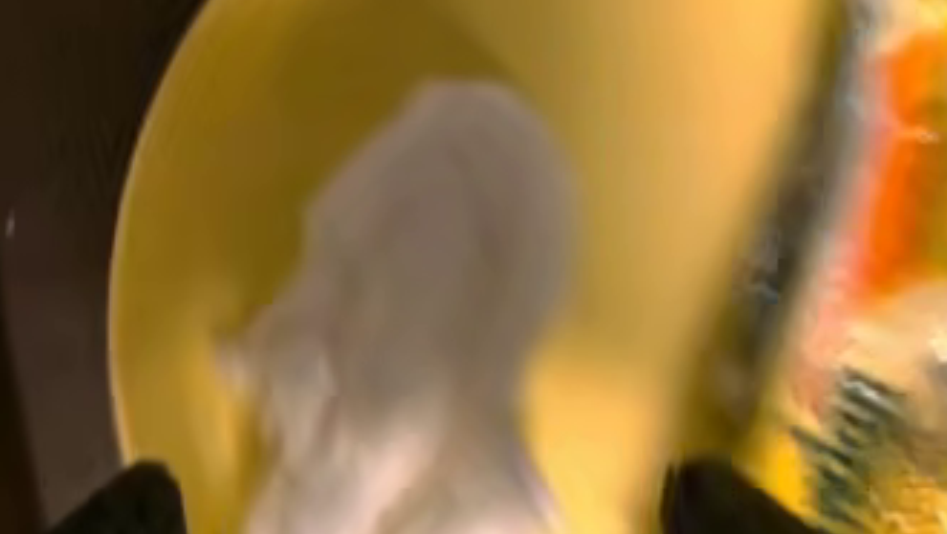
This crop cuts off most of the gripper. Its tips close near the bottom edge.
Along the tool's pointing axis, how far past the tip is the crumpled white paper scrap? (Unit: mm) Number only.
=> 49
